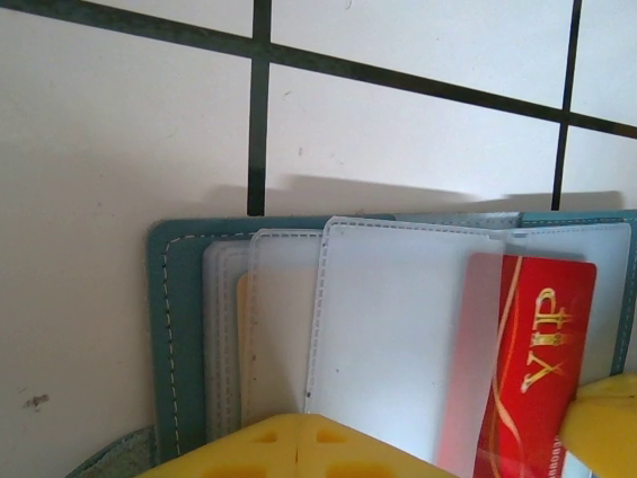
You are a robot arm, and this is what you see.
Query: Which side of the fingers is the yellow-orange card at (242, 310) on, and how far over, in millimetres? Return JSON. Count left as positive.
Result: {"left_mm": 11}
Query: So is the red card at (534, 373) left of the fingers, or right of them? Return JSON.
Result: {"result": "right"}
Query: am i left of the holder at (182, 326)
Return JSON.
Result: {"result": false}
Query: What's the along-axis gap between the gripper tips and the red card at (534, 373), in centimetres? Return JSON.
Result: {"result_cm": 3.0}
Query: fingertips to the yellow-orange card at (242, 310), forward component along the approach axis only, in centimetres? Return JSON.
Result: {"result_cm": 0.6}
